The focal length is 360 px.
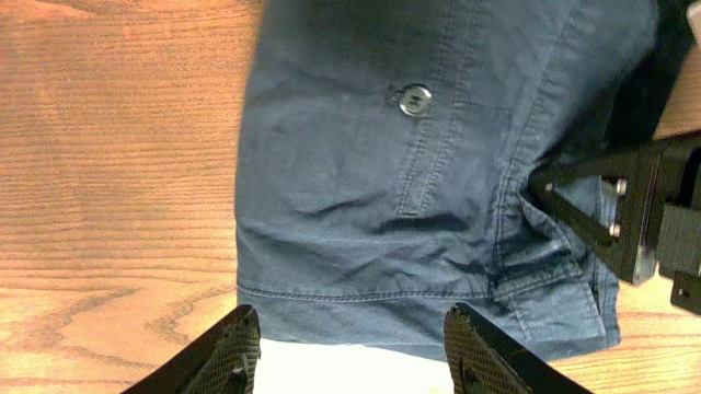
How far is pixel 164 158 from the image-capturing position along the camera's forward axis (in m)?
0.232

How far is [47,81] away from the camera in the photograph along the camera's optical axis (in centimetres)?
21.7

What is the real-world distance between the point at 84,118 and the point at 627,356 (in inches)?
17.28

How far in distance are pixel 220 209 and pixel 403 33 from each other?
6.43 inches

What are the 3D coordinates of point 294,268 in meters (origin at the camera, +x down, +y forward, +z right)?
(0.049, 0.246, -0.041)

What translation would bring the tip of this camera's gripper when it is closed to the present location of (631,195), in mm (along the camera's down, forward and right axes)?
(-35, 61, 124)

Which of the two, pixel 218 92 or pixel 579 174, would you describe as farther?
pixel 218 92

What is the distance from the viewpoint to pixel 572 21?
212 mm

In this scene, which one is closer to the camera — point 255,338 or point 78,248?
point 255,338

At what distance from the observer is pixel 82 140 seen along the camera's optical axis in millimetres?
227

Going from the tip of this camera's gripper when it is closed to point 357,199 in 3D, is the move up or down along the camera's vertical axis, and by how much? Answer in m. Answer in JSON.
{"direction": "up", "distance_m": 0.032}

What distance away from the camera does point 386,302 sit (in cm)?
25.2

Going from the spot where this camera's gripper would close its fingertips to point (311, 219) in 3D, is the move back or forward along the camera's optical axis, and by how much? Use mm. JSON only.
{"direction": "forward", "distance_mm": 141}

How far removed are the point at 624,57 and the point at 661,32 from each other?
0.024 meters

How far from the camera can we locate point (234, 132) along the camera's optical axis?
229 millimetres

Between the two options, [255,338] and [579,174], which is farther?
[579,174]

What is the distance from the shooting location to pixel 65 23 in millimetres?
209

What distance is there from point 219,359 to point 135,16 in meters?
0.223

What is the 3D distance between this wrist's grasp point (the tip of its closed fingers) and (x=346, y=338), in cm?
17.8

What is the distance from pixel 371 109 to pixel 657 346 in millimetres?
302

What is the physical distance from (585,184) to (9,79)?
35.9 centimetres

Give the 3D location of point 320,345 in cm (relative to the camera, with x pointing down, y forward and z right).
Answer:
(11.3, 27.1, -2.5)

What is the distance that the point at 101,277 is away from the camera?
25.4cm

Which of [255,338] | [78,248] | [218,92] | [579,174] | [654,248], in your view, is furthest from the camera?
[78,248]

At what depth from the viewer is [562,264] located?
0.781 ft

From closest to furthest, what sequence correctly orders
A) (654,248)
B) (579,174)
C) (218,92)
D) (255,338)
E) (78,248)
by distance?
(255,338), (654,248), (579,174), (218,92), (78,248)

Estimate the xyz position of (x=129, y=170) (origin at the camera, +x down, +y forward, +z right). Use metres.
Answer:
(-0.018, 0.234, -0.148)
